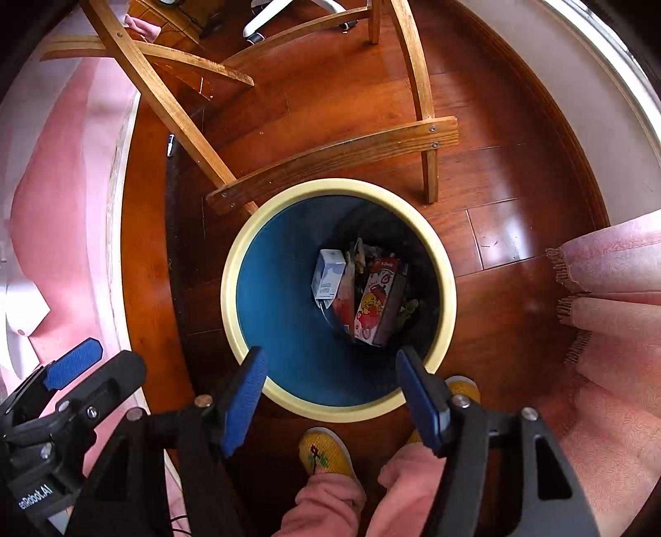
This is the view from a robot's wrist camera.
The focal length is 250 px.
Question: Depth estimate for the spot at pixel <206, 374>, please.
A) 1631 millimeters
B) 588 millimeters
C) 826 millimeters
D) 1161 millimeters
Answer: B) 588 millimeters

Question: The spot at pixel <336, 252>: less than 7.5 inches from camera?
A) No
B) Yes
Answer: A) No

